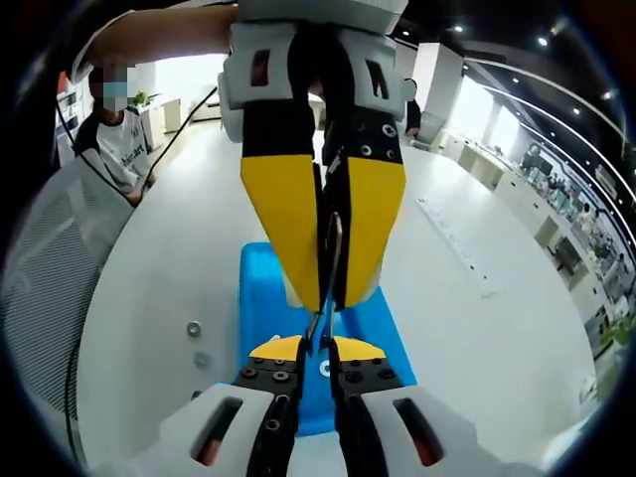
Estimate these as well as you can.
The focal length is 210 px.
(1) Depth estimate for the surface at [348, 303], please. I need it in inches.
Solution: 2.5 inches.
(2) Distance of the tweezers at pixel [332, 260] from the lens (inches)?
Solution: 2.5 inches.
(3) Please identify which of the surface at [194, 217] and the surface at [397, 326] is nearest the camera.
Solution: The surface at [397, 326].
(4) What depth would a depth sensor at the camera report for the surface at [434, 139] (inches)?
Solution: 71.5 inches.
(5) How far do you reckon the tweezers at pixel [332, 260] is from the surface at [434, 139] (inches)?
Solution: 95.0 inches.
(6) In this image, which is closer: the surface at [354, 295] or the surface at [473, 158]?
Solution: The surface at [354, 295].
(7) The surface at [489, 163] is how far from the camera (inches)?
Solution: 82.2 inches.
